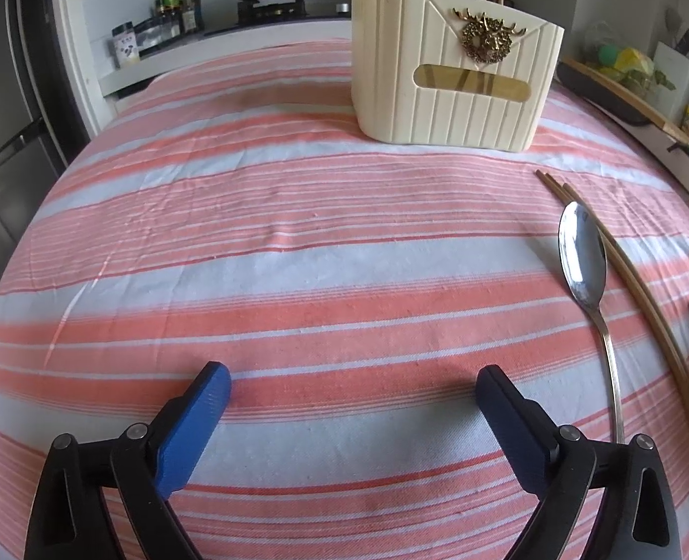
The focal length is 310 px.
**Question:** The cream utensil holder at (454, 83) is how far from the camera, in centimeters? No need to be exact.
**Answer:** I'd estimate 17 centimeters.

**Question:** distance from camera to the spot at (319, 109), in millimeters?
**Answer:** Close to 248 millimeters.

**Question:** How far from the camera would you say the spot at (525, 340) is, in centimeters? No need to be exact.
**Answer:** About 12 centimeters.

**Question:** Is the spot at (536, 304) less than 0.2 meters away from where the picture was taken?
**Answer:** Yes.

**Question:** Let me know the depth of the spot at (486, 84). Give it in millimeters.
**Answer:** That's 168 millimeters.

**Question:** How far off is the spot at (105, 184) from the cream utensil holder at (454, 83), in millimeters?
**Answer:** roughly 286 millimeters

